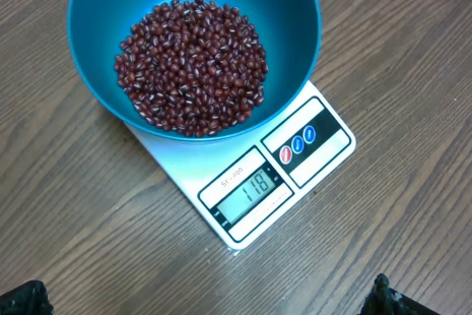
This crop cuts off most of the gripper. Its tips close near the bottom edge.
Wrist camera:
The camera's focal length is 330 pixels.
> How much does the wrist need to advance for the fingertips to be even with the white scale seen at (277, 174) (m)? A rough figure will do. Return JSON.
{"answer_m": 0.19}
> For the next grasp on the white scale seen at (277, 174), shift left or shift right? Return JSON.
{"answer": "right"}
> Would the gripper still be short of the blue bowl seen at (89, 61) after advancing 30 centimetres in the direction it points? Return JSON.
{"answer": false}
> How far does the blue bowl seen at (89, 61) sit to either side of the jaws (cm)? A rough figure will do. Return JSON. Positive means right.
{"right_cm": -8}
